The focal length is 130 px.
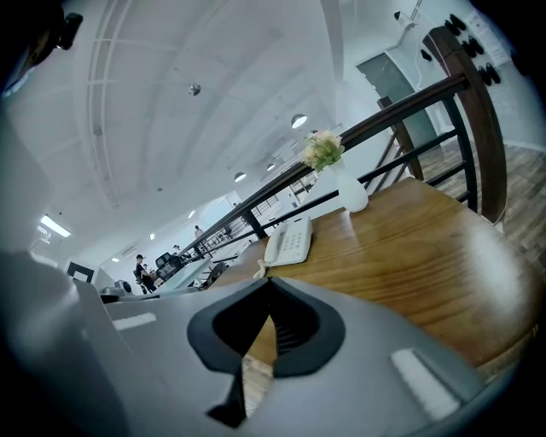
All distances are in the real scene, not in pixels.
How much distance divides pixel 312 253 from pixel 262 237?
730 mm

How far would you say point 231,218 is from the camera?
1307 mm

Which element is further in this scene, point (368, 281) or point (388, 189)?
point (388, 189)

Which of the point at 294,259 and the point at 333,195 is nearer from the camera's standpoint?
the point at 294,259

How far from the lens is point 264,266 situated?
0.605 metres

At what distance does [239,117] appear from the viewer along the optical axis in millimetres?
3696

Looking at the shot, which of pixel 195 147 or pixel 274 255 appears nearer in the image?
pixel 274 255

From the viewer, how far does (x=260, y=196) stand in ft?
3.383

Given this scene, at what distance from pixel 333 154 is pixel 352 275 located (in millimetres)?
465

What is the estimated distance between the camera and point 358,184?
1.752ft

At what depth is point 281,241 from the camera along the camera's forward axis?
2.094 ft

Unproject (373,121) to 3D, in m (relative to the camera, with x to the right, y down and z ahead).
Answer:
(0.545, -0.517, 0.491)

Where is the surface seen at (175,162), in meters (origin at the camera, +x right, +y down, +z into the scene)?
(-3.359, -1.911, 3.666)

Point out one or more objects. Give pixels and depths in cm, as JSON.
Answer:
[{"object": "telephone", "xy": [289, 243], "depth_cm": 59.6}]

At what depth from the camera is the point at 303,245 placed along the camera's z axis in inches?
21.17

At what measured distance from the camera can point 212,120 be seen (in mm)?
3333

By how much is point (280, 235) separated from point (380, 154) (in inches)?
93.96

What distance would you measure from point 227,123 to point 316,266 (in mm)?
5001
